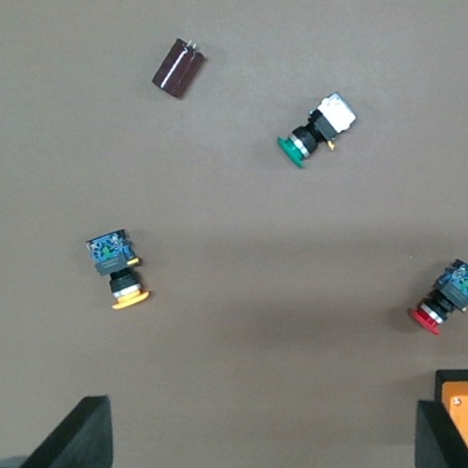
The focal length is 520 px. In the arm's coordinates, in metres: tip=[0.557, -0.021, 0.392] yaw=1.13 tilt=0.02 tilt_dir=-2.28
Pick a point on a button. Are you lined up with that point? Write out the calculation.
Button: at (120, 271)
Where the gripper would land: (294, 236)
Error right in the picture ≈ -0.181 m
Error up in the picture ≈ -0.030 m
Picture right, in the arm's axes = (cos(yaw), sin(yaw)) = (cos(1.13), sin(1.13)) = (0.427, 0.904)
Picture up, in the arm's axes = (-sin(yaw), cos(yaw)) = (-0.904, 0.427)
Move = error right × picture right + error up × picture up = -0.181 × (0.427, 0.904) + (-0.030) × (-0.904, 0.427) = (-0.050, -0.176) m
Goal = tip + move = (0.557, -0.021) + (-0.050, -0.176) = (0.507, -0.197) m
Distance to move = √((-0.050)² + (-0.176)²) = 0.183 m
Lined up (within 0.02 m)? 0.183 ≥ 0.02, so no
